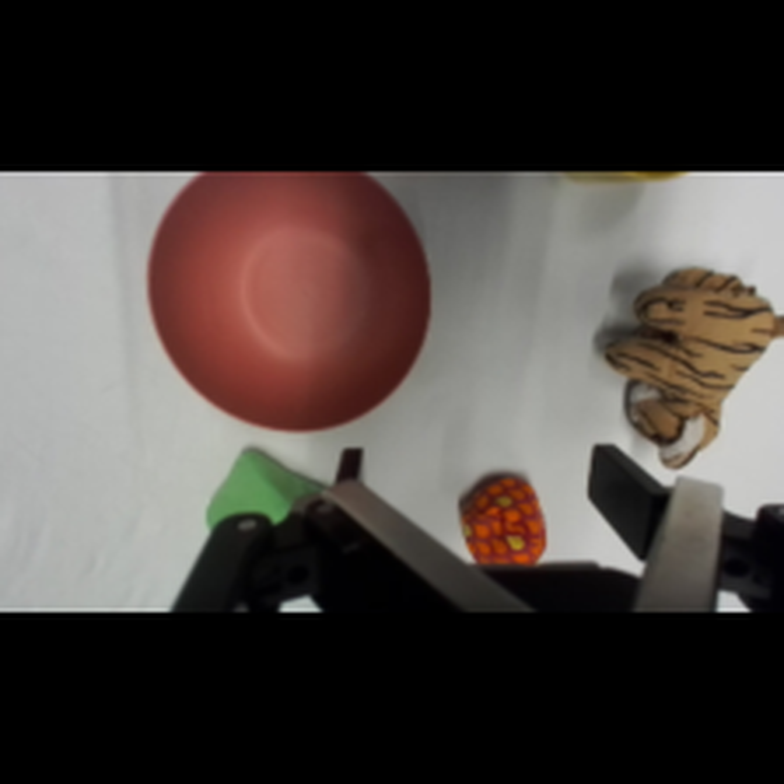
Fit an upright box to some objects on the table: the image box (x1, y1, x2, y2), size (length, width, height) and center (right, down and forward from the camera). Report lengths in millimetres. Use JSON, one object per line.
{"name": "red bowl", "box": [150, 172, 430, 430], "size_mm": [169, 163, 54], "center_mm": [-63, -62, 293]}
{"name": "orange patterned toy", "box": [462, 476, 546, 567], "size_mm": [60, 54, 58], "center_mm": [86, 99, 341]}

